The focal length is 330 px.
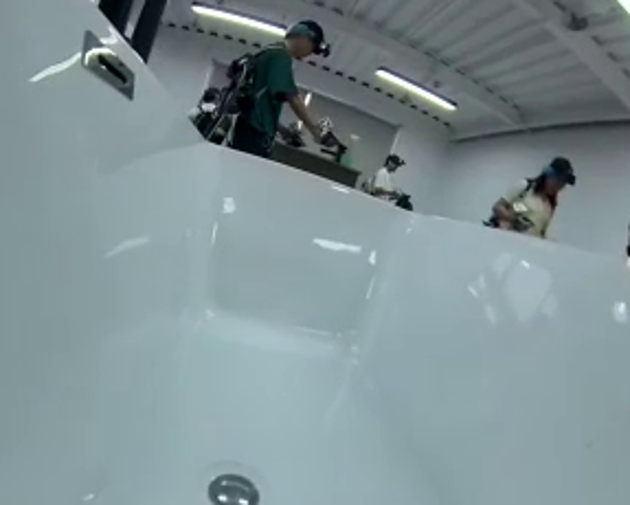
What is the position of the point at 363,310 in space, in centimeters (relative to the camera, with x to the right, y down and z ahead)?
(14.1, 16.5, 94.5)

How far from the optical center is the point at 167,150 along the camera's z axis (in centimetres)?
51.8

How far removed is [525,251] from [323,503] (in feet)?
1.838

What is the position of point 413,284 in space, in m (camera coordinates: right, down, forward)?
(0.253, 0.075, 0.832)

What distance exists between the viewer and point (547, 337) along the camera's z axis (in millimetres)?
444

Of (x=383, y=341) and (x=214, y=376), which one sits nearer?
(x=214, y=376)

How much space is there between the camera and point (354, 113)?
570.3 cm

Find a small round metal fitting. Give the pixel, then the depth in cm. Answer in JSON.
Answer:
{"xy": [231, 495], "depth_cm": 33.4}

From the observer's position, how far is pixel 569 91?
3.370 metres

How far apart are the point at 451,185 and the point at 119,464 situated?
6.131 m

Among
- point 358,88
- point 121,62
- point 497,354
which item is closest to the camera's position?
point 121,62

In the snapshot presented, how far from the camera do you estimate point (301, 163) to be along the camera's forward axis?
1795 millimetres

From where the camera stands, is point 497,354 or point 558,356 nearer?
point 558,356

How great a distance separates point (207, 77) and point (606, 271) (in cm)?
604.6

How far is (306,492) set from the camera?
372 millimetres

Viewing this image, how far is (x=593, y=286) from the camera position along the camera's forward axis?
418mm

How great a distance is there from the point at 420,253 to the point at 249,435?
0.630 m

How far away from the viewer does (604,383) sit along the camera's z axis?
12.96 inches
